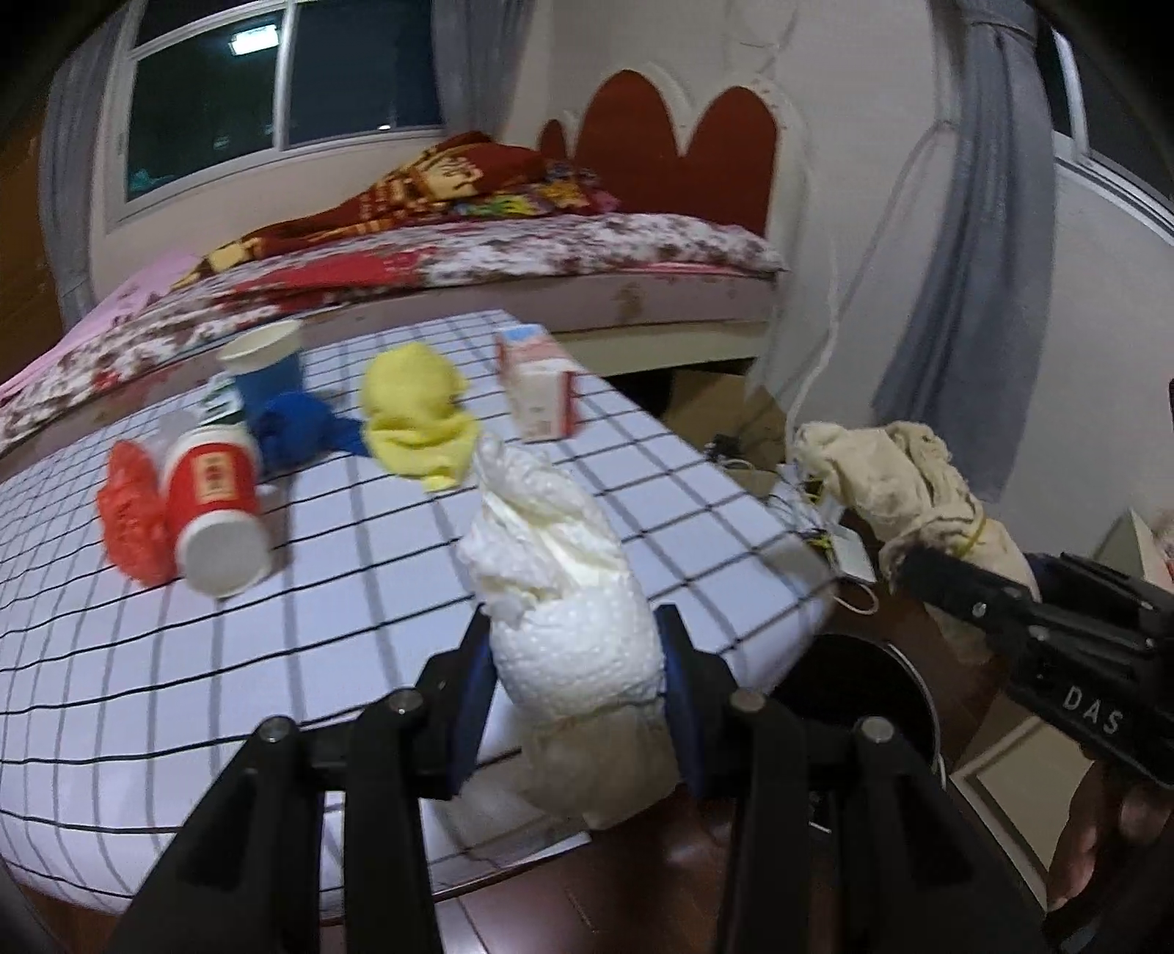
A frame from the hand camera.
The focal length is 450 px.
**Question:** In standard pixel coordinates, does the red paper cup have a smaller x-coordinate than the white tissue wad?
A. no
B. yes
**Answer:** B

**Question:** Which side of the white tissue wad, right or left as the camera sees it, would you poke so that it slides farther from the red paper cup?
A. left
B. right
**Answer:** A

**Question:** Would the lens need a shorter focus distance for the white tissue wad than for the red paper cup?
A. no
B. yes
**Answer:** B

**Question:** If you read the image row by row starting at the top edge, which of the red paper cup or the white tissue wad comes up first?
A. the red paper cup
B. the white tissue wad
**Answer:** A

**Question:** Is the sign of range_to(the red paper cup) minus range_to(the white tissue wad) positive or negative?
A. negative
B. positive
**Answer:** B

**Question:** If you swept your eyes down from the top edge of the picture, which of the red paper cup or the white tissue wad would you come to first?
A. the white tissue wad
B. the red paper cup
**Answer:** B

